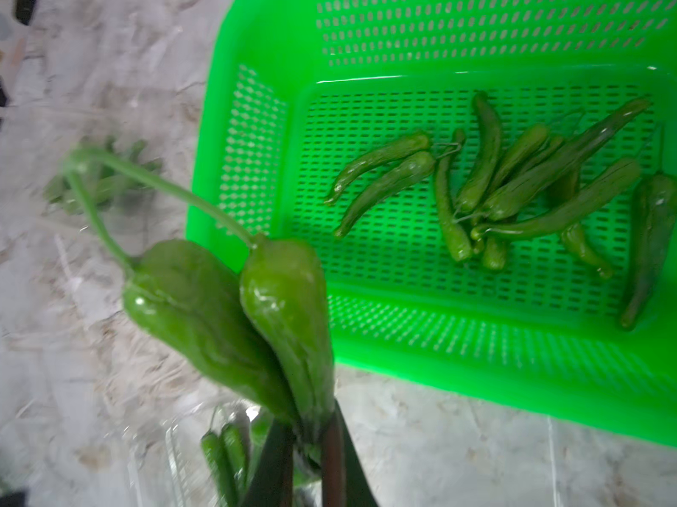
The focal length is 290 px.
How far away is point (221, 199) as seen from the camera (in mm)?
215

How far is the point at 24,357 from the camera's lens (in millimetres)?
345

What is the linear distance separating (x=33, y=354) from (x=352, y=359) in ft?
1.495

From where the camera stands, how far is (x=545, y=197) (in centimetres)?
23.3

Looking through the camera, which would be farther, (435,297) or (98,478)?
(98,478)

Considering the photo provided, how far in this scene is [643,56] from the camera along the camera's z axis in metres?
0.232

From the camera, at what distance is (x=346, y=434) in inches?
3.06

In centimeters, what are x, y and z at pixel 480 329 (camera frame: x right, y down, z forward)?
(10.3, 5.2, 22.3)

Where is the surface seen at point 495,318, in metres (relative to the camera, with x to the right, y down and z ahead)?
(0.122, 0.048, 0.241)

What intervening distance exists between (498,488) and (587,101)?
290 millimetres

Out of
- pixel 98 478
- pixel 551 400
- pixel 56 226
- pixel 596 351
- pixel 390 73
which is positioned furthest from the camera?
pixel 56 226

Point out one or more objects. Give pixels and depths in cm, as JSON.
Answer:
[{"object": "basket", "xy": [480, 360], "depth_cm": 17.4}]

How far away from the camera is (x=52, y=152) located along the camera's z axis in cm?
36.2

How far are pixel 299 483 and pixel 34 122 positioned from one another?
0.583m

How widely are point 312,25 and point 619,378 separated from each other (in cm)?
30.5

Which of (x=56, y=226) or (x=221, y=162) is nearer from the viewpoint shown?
(x=221, y=162)

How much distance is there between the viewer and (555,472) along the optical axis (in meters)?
0.235

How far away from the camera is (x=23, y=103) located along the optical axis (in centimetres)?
38.3
